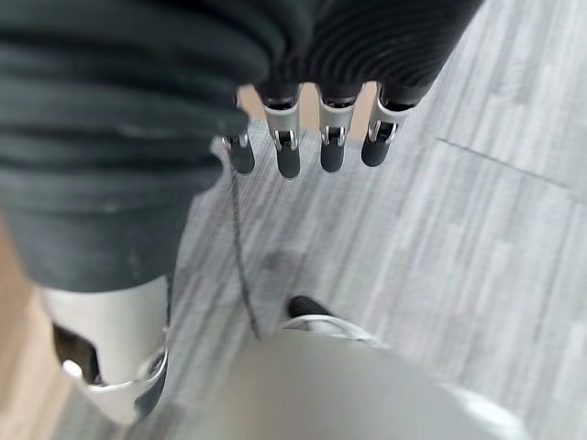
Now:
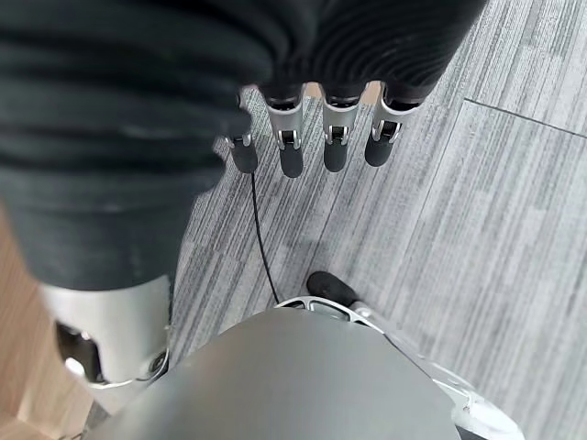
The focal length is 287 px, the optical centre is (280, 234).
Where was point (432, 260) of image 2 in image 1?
[409, 288]
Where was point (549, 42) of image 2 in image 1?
[514, 92]
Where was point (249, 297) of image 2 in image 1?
[227, 321]
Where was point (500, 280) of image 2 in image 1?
[472, 310]
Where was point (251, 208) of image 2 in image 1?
[233, 230]
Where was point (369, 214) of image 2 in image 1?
[350, 241]
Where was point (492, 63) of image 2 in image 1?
[462, 108]
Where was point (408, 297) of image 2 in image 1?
[387, 324]
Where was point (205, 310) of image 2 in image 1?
[181, 334]
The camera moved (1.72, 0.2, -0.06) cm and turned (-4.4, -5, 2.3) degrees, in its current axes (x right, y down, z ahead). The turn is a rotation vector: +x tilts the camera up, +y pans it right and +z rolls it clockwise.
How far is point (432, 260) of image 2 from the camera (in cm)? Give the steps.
Match in image 1: (409, 288)
Lens distortion: small
Without the rotation = (409, 288) rotated by (4.4, 5, -2.3) degrees = (441, 261)
Shift in x = 441 - 432 = 9 px, too small to triangulate
Estimated depth ≈ 54.7 cm
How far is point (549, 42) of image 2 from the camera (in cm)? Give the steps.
Match in image 1: (514, 92)
Lens distortion: too large to triangulate
Estimated depth ≈ 55.3 cm
